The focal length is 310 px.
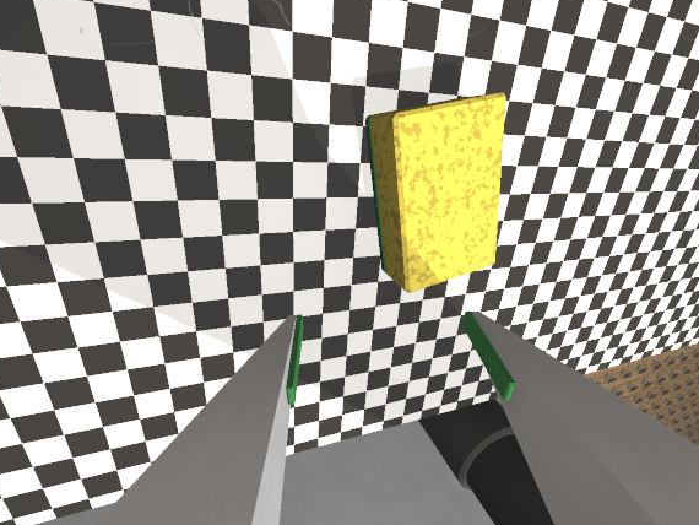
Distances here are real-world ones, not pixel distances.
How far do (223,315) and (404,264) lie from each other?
0.369ft

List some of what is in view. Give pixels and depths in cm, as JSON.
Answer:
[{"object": "sponge", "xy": [437, 188], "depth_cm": 16.5}]

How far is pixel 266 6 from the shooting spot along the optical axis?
0.448 feet

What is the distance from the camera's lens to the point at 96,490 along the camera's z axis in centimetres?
20.1

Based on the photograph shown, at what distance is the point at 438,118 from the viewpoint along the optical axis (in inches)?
5.89

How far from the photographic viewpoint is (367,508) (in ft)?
1.622

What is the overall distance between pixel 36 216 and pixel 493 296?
11.76 inches

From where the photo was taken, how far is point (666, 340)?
1.355 feet

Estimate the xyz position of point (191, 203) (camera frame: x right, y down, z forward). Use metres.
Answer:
(-0.082, -0.031, 0.156)

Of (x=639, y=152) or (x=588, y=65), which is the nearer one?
(x=588, y=65)

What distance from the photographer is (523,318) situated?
11.50 inches

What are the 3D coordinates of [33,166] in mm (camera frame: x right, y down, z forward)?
(-138, -42, 128)

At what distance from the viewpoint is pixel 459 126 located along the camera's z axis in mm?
155

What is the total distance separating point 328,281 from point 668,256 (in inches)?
14.61

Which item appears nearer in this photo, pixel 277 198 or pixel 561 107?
pixel 277 198

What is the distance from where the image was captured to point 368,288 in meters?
0.217

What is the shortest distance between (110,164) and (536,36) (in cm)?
24.7
